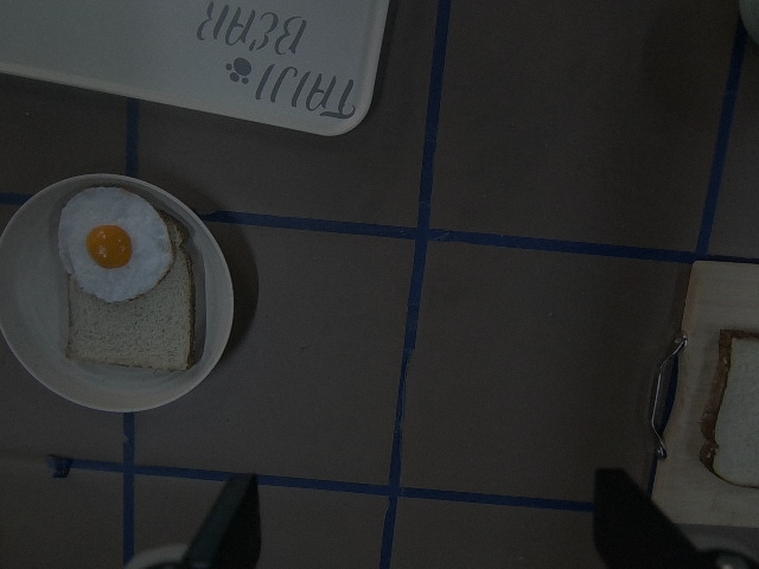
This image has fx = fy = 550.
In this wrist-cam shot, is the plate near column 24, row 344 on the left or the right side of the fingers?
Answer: left
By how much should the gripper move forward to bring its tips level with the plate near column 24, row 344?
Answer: about 30 cm
